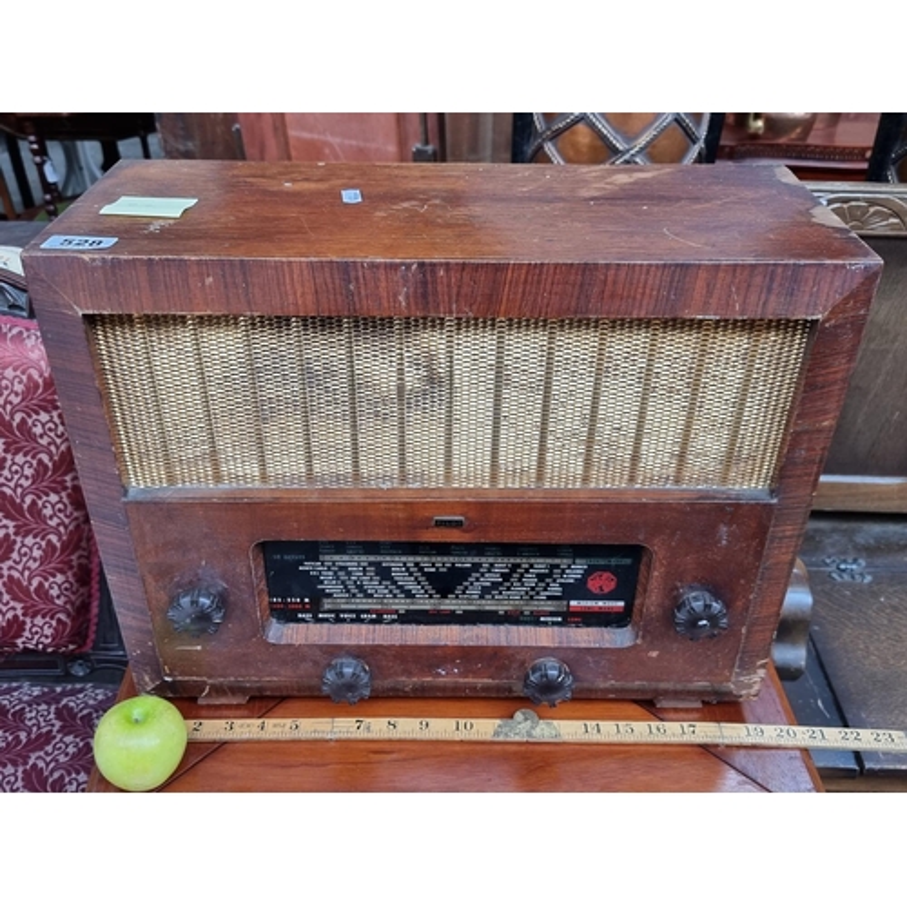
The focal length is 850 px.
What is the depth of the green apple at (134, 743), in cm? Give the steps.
Edges: (140, 695), (140, 792)
True size ≈ 10.0 cm
Apparent size = 792 - 695 = 97 px
Distance from the camera = focal length * true size / apparent size = 850 * 10.0 / 97 = 87.6 cm
